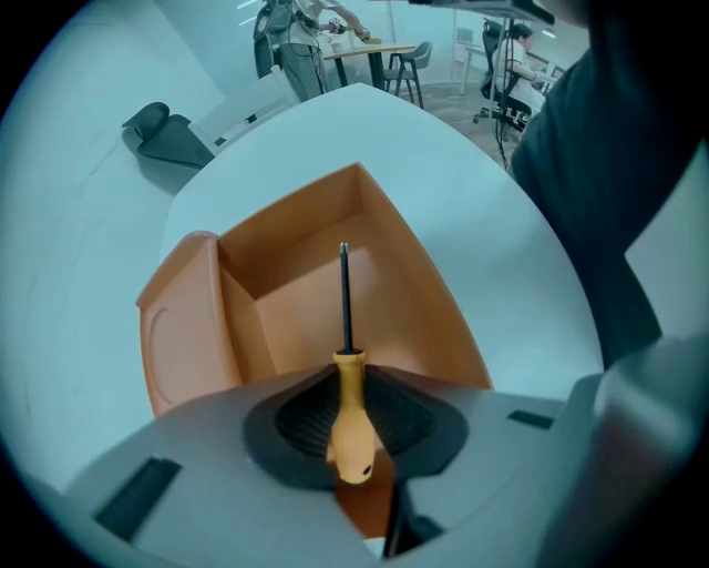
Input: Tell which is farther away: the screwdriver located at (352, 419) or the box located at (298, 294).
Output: the box
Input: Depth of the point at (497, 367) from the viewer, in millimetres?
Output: approx. 104 millimetres
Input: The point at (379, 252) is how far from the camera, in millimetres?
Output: approx. 136 millimetres
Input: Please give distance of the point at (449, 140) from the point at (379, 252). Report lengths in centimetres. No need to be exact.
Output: approx. 21 centimetres
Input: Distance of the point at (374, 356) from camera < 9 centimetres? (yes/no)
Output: no
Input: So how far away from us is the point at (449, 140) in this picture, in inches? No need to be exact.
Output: approx. 7 inches
